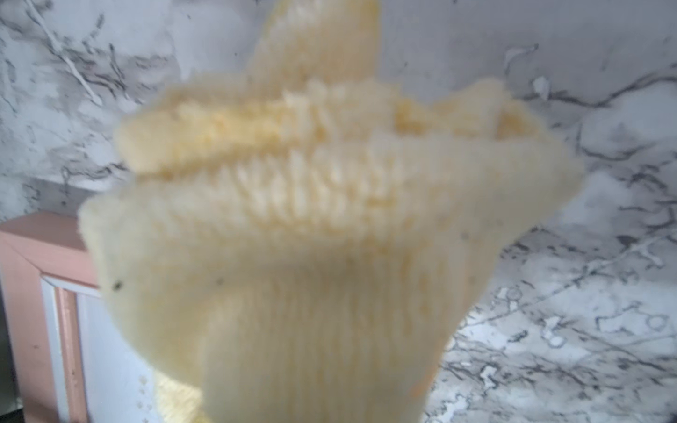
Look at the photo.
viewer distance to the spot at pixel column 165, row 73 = 109 mm.
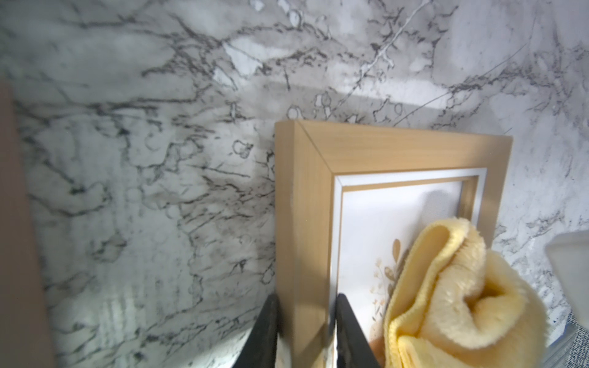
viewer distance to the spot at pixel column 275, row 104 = 79 mm.
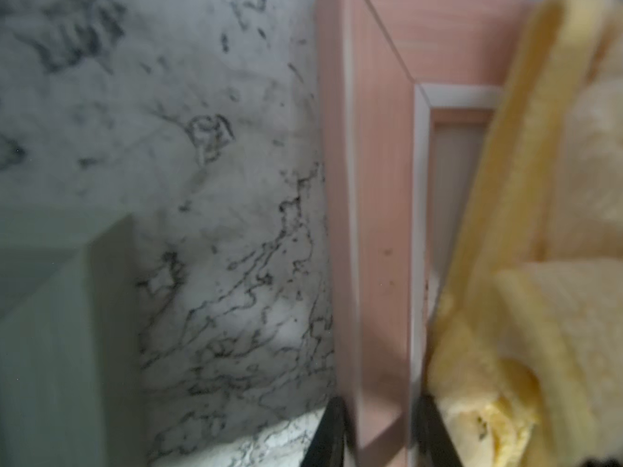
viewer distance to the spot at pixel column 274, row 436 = 100 mm.
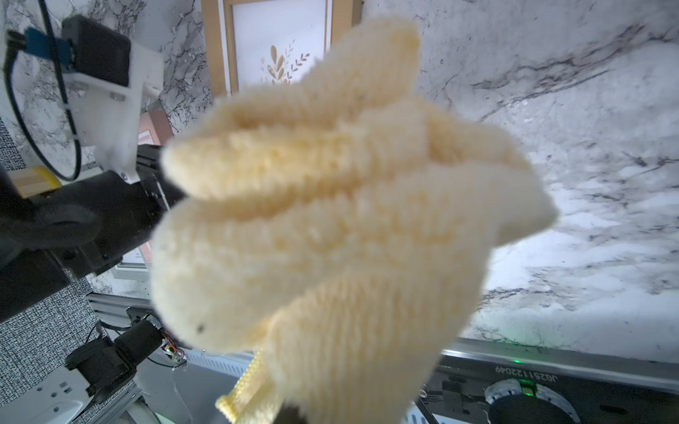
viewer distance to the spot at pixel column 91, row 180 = 171 mm.
